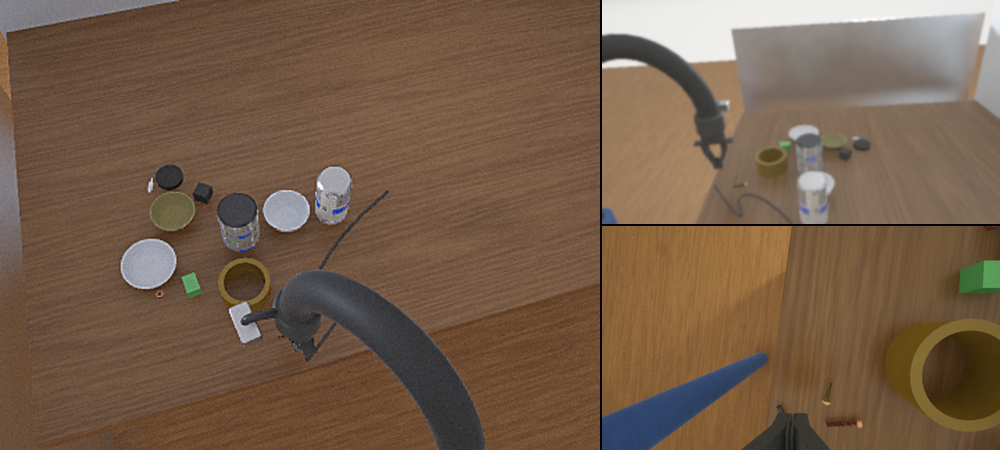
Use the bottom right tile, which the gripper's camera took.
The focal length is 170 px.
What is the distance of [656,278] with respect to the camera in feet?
3.669

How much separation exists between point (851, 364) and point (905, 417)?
0.085 meters

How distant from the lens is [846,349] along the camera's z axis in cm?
19.4

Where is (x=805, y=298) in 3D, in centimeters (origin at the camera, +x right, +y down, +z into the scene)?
(0.5, -4.5, 19.4)

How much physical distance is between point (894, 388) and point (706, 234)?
136.1cm

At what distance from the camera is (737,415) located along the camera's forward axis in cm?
112.5

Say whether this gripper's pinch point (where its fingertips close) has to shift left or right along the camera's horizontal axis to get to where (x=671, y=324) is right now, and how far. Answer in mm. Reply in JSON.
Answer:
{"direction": "left", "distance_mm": 860}

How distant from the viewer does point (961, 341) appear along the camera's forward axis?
180mm

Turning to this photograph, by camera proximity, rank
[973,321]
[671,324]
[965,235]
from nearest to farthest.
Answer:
[973,321]
[965,235]
[671,324]

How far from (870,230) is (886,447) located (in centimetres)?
24.7

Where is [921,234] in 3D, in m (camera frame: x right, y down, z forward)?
(0.131, -0.113, 0.184)

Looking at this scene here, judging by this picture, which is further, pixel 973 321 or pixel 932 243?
pixel 932 243

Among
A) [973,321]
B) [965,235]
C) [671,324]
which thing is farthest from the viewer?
[671,324]

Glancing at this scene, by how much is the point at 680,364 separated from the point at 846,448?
1271 millimetres

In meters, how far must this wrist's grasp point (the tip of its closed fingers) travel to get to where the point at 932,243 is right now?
0.236

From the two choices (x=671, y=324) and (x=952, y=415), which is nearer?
(x=952, y=415)

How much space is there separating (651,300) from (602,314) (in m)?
0.365

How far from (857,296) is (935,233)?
106 millimetres

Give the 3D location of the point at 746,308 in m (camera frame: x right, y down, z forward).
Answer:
(-0.356, -0.191, 1.094)

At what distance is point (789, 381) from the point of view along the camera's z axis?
7.82 inches

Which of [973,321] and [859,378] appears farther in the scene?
[859,378]

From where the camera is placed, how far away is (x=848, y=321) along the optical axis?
0.630 feet

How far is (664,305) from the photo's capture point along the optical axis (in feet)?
3.683

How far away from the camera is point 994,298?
18.3 centimetres

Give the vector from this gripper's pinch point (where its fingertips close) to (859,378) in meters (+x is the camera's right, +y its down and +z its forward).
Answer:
(0.074, -0.027, 0.055)

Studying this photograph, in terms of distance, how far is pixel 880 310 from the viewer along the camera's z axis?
0.190 meters
